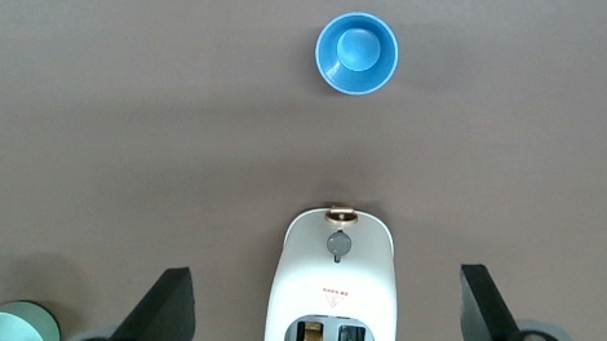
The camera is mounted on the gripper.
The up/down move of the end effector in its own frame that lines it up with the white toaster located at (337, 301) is 7 in down.
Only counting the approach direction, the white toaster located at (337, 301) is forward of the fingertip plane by 12 in.
